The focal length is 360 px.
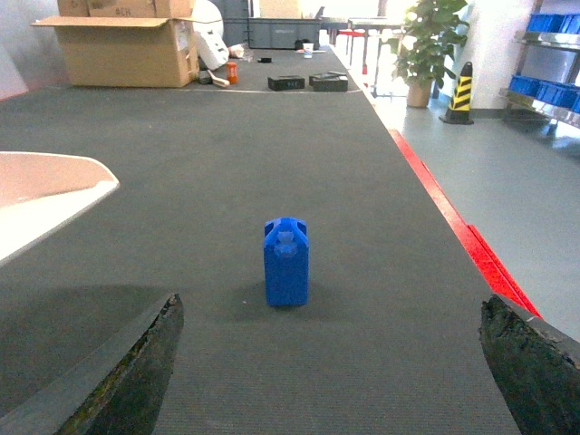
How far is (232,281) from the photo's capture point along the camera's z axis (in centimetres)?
43.0

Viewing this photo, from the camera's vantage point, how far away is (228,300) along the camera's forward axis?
0.401 m

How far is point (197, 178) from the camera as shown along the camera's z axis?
0.699 m

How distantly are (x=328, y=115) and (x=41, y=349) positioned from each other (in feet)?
3.080

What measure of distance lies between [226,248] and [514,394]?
43.1cm

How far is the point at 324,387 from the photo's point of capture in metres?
0.310

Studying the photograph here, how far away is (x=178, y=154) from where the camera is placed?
0.809m

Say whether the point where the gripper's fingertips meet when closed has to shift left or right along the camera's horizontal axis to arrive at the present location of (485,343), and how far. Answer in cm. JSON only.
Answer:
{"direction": "right", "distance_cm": 4.1}

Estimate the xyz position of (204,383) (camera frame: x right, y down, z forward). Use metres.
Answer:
(-0.080, 0.139, 0.313)

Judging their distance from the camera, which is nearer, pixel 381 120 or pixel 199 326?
pixel 199 326

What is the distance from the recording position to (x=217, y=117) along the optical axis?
1074 mm

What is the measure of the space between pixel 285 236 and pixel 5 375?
0.278m

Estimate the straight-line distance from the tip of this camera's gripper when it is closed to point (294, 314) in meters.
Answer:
0.291

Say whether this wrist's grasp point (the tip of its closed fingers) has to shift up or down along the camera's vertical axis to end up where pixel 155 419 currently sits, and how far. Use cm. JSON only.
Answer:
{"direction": "down", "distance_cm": 2.3}

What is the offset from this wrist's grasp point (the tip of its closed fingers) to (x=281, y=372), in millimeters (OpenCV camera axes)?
(-23, 109, 222)

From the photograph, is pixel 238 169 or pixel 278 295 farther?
pixel 238 169

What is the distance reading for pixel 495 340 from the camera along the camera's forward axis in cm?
9.1

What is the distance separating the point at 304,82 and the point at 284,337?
1410 millimetres

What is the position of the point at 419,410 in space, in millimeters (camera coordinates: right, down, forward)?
(99, 152, 293)

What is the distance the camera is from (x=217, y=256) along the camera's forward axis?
0.476m

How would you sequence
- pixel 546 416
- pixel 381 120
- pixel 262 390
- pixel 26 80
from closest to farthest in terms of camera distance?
1. pixel 546 416
2. pixel 262 390
3. pixel 381 120
4. pixel 26 80

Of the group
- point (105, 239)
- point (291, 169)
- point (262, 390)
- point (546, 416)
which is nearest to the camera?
point (546, 416)

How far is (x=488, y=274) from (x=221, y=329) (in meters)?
0.326

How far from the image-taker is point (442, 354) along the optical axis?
340mm

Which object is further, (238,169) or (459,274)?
(238,169)

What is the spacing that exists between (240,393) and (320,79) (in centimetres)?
133.2

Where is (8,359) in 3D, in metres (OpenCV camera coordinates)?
(-0.267, 0.125, 0.334)
